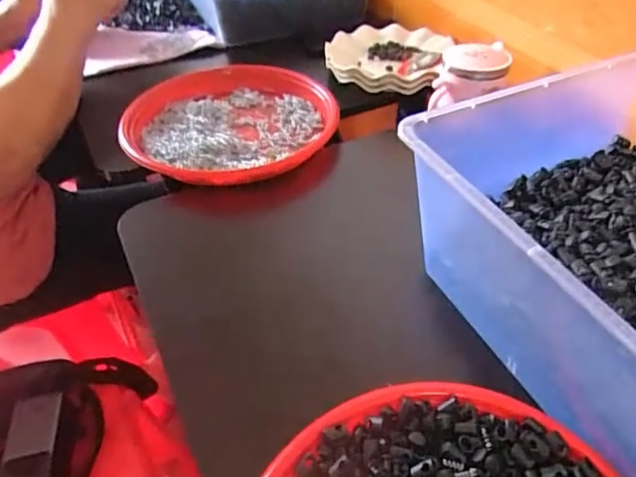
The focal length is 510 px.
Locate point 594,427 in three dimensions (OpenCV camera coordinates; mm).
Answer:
(169, 115, 300)

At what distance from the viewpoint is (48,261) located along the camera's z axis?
0.758 meters

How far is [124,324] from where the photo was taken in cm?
127.0

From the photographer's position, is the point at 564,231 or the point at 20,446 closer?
the point at 564,231

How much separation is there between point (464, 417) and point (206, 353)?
35.6 centimetres

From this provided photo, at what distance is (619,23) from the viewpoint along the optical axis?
529mm

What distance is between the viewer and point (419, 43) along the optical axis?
30.27 inches

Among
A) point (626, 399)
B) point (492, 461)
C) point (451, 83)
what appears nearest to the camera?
point (626, 399)

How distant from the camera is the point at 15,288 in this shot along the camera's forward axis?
0.738m

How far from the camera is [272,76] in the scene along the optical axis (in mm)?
681

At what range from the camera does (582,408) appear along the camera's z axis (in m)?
0.303

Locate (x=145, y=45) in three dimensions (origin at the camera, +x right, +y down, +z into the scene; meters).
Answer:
(-0.256, -0.293, 0.805)

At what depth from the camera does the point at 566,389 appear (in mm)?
310

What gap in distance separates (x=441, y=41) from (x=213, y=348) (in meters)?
0.516

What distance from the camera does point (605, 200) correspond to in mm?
407

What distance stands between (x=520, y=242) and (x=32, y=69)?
1.869 ft

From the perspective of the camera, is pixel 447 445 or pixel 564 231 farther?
pixel 564 231

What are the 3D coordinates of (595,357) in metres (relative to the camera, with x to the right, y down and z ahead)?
(0.155, 0.066, 0.272)

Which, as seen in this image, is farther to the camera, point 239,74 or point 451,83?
point 239,74

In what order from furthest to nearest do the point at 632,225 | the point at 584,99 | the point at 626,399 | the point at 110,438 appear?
the point at 110,438 > the point at 584,99 > the point at 632,225 > the point at 626,399

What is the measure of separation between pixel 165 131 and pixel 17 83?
151 millimetres

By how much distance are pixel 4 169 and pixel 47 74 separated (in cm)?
12.4

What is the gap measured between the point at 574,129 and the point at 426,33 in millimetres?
344
